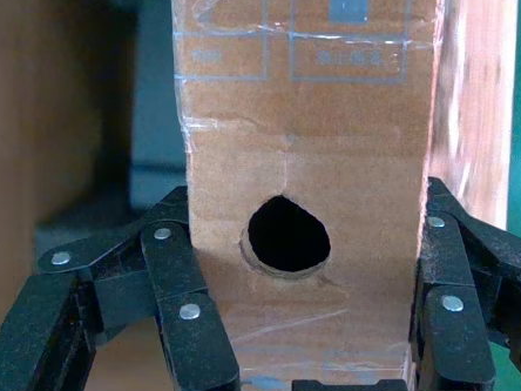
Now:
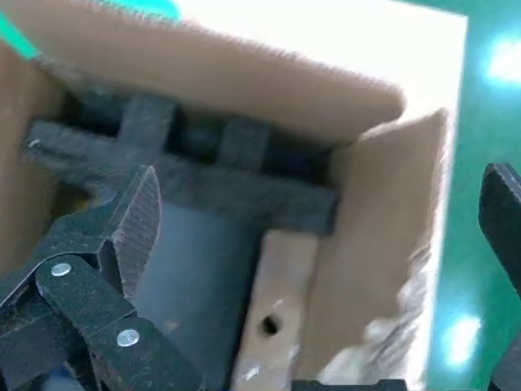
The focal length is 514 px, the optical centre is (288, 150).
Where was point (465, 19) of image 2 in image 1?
out of view
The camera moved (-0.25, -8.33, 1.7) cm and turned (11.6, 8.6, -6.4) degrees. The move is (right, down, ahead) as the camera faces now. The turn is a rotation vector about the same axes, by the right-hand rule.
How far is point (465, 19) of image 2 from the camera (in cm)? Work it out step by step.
In image 1: out of view, so can't triangulate
Depth ≈ 50.0 cm
